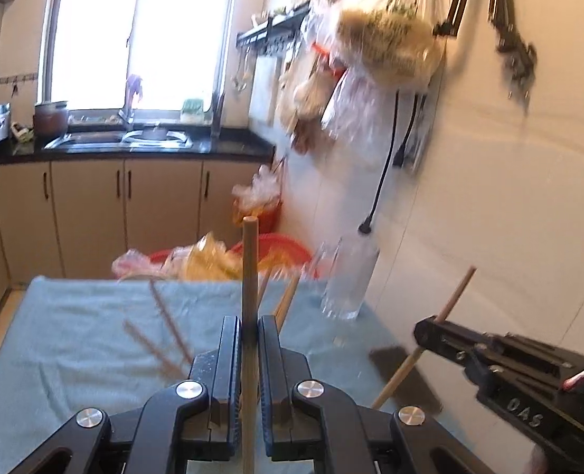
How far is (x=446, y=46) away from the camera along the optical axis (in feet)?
1.838

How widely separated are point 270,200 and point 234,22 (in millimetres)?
1203

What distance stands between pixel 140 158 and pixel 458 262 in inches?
51.47

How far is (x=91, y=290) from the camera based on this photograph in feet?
1.742

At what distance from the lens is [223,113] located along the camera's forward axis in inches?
72.88

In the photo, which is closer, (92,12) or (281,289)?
(281,289)

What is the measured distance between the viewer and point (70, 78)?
148.7cm

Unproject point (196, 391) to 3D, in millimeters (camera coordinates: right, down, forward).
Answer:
(-23, 39, 72)

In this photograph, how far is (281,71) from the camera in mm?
1377

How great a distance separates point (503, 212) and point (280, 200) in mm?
1056

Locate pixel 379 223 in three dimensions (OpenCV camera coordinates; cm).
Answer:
(23.2, -3.7, 83.2)

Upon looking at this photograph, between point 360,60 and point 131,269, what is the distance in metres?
0.845

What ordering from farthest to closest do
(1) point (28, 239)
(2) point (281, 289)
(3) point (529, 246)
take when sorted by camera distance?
(1) point (28, 239), (2) point (281, 289), (3) point (529, 246)

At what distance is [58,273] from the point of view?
4.553 ft

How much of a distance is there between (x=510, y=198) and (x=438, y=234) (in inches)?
7.71

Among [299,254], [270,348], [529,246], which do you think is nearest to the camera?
[270,348]

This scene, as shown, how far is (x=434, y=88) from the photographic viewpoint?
619mm

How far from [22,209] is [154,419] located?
168.6 cm

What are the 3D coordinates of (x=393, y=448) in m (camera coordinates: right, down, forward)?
(0.026, 0.051, 0.064)

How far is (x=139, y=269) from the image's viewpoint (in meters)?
0.909

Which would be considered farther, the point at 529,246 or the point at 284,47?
the point at 284,47

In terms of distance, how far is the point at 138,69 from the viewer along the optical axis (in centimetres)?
163.6

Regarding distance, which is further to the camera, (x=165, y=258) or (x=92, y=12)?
(x=92, y=12)
